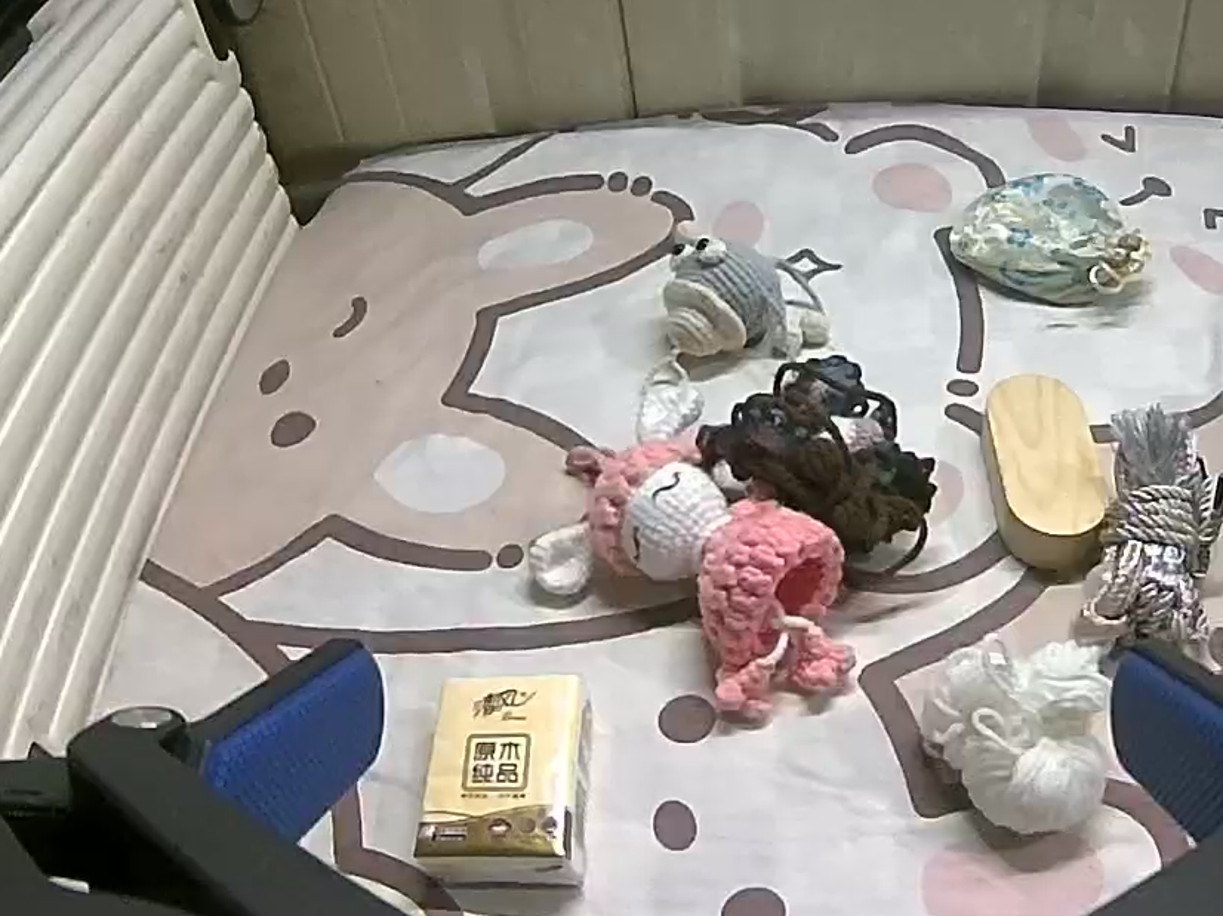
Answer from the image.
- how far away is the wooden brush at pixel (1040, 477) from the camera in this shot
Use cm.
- It's 44.9 cm away.
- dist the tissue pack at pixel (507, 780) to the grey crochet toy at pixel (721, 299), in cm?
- 24.5 cm or so.
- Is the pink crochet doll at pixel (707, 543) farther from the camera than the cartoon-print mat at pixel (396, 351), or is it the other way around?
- My answer is the cartoon-print mat.
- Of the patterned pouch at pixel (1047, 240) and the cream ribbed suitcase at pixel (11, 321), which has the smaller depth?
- The cream ribbed suitcase, it seems.
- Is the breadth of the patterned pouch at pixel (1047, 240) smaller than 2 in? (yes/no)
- no
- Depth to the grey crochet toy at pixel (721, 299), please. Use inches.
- That's 20.2 in.
